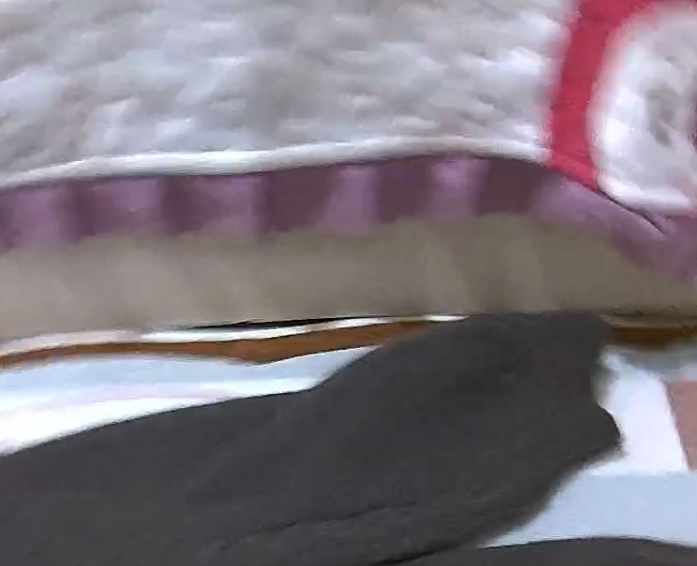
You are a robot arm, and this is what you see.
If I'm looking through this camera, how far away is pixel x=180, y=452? 0.353 m
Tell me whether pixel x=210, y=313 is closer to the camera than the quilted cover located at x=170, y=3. No
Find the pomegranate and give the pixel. Pomegranate not visible
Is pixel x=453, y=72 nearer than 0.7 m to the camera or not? Yes
